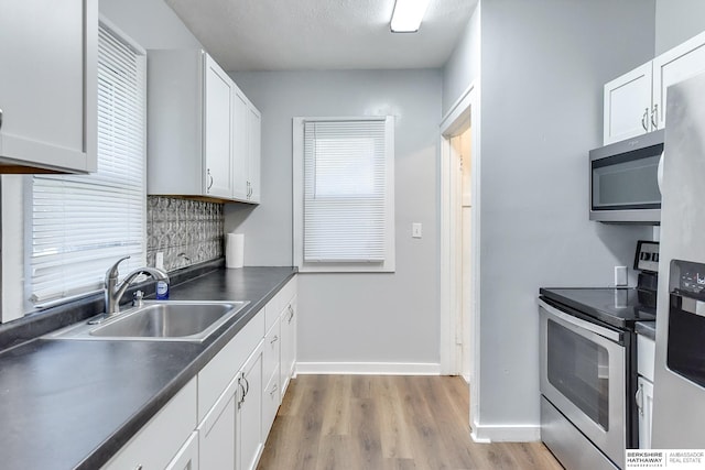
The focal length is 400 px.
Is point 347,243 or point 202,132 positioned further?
point 347,243

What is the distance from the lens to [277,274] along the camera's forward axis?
2.85 meters

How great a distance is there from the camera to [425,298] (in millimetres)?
3330

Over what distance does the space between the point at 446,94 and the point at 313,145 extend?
1125 millimetres

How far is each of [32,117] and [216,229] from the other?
95.2 inches

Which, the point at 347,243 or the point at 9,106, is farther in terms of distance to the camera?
the point at 347,243

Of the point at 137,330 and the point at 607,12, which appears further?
the point at 607,12

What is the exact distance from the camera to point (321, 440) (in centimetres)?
231

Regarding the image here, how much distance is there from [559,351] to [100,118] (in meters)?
2.41

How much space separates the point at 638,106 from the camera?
1.94 meters

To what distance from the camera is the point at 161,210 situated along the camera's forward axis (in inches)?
90.1

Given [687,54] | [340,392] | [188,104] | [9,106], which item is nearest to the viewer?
[9,106]

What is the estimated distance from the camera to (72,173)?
103cm

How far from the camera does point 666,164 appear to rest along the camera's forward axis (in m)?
1.25

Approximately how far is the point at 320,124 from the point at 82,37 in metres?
2.38

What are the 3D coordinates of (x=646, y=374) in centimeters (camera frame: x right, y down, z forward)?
(113, 54, 156)

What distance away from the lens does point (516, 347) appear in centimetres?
230

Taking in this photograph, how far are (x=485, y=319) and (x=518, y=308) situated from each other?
0.20 metres

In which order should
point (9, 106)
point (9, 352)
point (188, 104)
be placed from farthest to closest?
point (188, 104) → point (9, 352) → point (9, 106)

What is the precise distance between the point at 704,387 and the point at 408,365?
2371mm

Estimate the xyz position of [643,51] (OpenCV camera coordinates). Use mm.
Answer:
(1655, -1045, 2293)

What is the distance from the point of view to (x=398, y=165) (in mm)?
3307

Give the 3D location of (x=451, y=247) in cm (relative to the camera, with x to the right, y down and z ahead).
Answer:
(78, 10, 320)
